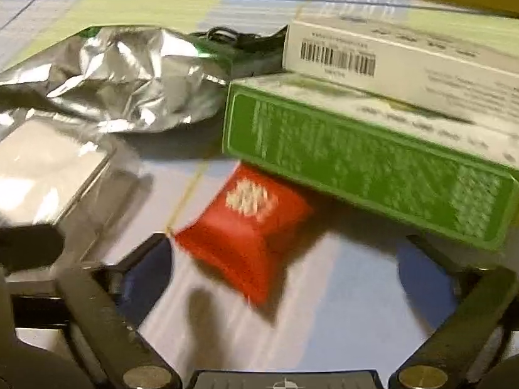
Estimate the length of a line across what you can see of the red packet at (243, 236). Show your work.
Physical span ≈ 4.1 cm
Opposite edges: (218, 270), (285, 183)
Span in the image = √((285 - 218)² + (270 - 183)²) = 110 px
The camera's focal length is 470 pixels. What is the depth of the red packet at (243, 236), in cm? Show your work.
Distance from the camera = focal length · physical span / span in the image = 470 · 4.1 / 110 = 17.5 cm
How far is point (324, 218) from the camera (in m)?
0.193
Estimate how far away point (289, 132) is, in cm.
17.1
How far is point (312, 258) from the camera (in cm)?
18.0
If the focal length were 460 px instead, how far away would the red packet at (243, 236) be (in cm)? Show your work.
Distance from the camera = focal length · physical span / span in the image = 460 · 4.1 / 110 = 17.1 cm
